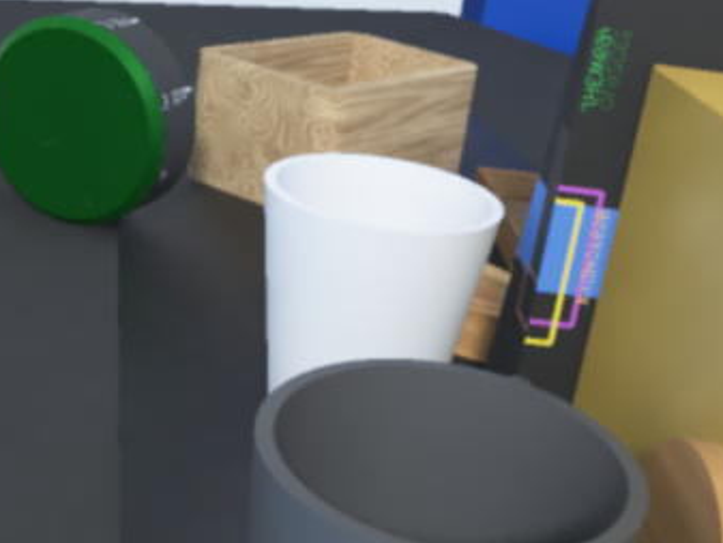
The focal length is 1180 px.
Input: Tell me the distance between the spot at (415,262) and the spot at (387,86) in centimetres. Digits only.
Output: 24
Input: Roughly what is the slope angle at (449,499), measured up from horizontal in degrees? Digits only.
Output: 86
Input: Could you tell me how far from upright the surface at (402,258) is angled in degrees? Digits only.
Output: 8
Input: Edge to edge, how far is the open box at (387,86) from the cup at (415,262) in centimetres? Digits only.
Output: 15
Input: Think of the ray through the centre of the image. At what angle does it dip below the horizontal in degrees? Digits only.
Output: 21
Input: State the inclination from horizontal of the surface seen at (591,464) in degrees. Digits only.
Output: 88
